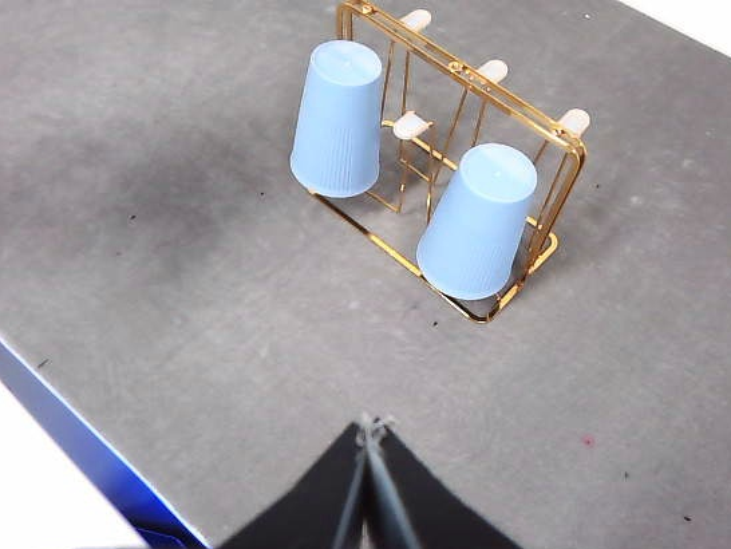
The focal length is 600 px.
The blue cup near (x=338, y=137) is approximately 6 cm in width.
